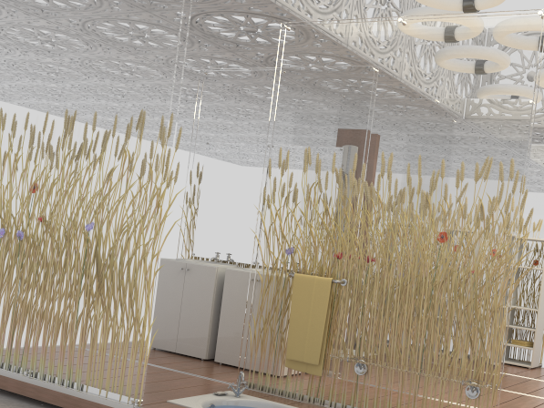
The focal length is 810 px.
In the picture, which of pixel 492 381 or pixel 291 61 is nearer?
pixel 492 381

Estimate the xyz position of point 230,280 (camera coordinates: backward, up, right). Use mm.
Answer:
(-6621, -634, -346)

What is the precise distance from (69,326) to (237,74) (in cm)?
339

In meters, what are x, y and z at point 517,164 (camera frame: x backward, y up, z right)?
(-4.87, 0.23, 1.45)

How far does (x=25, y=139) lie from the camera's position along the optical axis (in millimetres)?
5235

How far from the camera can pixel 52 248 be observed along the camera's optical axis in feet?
16.5

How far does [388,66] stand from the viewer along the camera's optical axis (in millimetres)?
5357

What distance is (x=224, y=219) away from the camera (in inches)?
290

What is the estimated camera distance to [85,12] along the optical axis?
5074 millimetres

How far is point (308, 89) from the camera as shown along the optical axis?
565 centimetres

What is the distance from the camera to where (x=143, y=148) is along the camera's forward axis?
4.72 meters

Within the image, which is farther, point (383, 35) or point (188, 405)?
point (383, 35)

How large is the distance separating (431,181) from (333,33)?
127cm

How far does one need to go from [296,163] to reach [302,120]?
0.98 ft

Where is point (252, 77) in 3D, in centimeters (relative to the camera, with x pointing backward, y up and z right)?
(-740, 114, -18)

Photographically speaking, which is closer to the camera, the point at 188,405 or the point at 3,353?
the point at 188,405

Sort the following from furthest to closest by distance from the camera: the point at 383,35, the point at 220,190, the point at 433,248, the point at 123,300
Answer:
the point at 220,190 → the point at 383,35 → the point at 433,248 → the point at 123,300

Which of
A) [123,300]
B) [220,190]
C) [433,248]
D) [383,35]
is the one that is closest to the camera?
[123,300]

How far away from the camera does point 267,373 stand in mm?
5567

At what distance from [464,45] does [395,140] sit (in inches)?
28.1

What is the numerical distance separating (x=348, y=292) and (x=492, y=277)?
942mm

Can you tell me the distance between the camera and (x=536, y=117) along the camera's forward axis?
988 centimetres

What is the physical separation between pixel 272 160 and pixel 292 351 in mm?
1343
